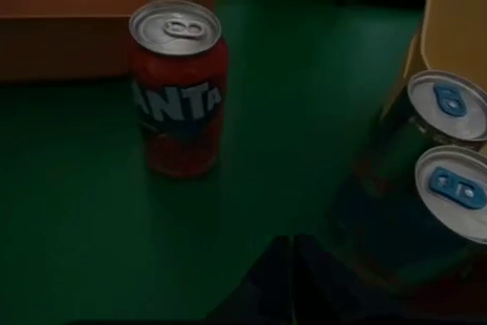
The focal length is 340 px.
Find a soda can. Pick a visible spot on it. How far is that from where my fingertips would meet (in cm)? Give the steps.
Where the fingertips would meet: pixel (282, 248), depth ≈ 10.9 cm
Soda can: pixel (455, 218), depth ≈ 14.4 cm
Ahead = object depth - fingertip depth = 14.4 - 10.9 = 3.5 cm
Right of the fingertips ≈ 7.7 cm
Down from the fingertips ≈ -0.7 cm
Distance = √(ahead² + right² + down²) = √(3.5² + 7.7² + (-0.7)²) = 8.5 cm
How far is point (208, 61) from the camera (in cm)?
20.6
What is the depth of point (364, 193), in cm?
22.7
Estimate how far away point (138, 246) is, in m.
0.25
